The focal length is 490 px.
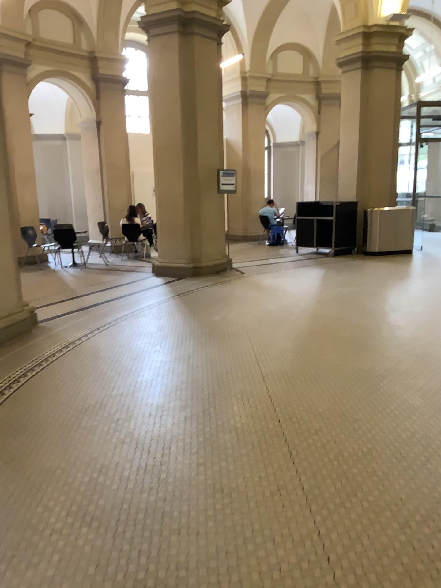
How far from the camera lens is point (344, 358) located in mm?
4219

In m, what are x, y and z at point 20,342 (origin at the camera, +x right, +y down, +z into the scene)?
(-1.99, 0.50, 4.86)

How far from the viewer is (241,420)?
10.2 ft

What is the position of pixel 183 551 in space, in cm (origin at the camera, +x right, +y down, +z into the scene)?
(-15, 106, 200)

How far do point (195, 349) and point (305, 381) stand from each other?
48.2 inches

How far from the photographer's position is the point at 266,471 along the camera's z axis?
8.37ft

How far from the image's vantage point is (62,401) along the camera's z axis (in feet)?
11.3

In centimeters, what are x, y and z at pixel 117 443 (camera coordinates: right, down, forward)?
(-61, 88, 287)

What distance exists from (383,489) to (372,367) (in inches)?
67.3

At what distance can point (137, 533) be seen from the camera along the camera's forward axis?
2.11 m

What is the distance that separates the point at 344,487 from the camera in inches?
94.6

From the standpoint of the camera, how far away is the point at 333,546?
2004mm

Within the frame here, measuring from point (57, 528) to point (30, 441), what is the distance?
894 millimetres

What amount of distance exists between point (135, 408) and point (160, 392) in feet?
1.00

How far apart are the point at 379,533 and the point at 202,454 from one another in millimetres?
1011

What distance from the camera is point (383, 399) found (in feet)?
11.1

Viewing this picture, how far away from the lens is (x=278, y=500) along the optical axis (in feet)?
7.58
